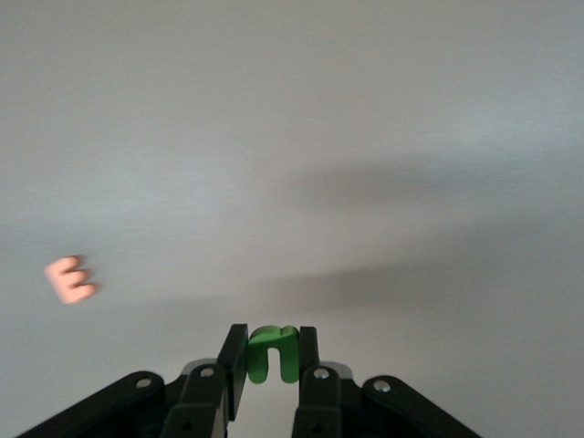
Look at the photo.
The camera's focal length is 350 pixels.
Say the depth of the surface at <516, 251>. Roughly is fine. Around 25 centimeters.
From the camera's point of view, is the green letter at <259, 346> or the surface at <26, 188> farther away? The surface at <26, 188>.
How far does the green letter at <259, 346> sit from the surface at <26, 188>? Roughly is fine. Around 22 centimeters.
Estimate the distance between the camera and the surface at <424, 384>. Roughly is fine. Around 26 centimeters.
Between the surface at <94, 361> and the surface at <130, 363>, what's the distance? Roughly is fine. Around 3 centimeters.
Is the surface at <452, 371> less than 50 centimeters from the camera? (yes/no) Yes.
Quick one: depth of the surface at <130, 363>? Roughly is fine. Around 26 centimeters.
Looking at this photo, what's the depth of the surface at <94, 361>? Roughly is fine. Around 27 centimeters.
